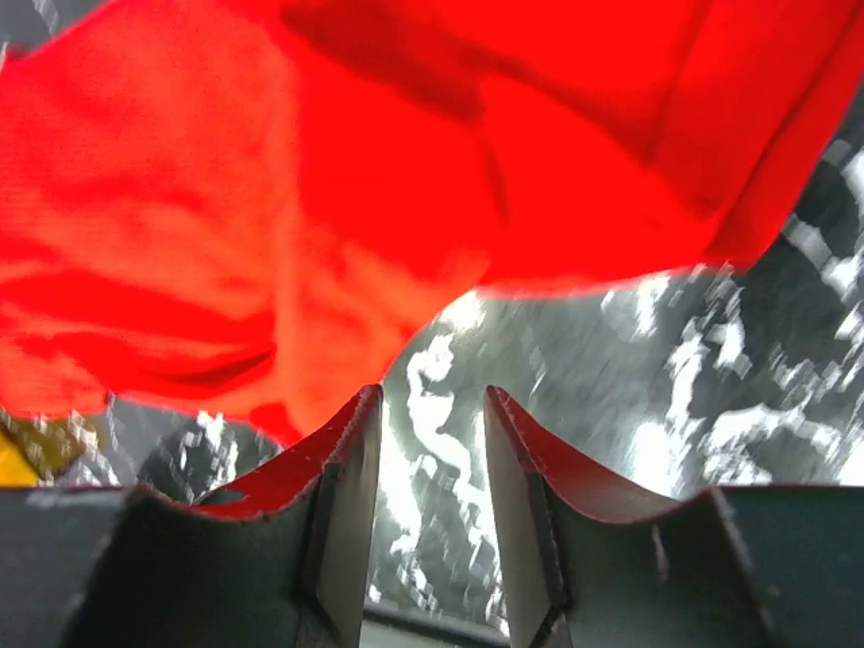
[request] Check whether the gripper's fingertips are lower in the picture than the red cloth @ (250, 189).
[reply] yes
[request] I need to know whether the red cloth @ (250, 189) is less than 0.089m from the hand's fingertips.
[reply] no
